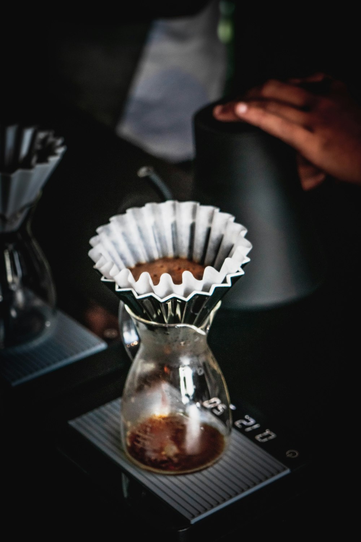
camera to the white paper coffee filter at (171, 241) distance pls About 82.7cm.
camera to the black kettle distance pls About 96.2cm.
camera to the glass carafe at (174, 399) distance pls About 78.9cm.
Confirm or deny: the glass carafe at (174, 399) is wider than 4cm. yes
Check the length of the white paper coffee filter at (171, 241). That's around 12.6cm.
If you measured straight from the white paper coffee filter at (171, 241) to the glass carafe at (174, 399) with a ruler, what would you get? Roughly 12.7cm.
Guess the length of the glass carafe at (174, 399). around 11.3cm
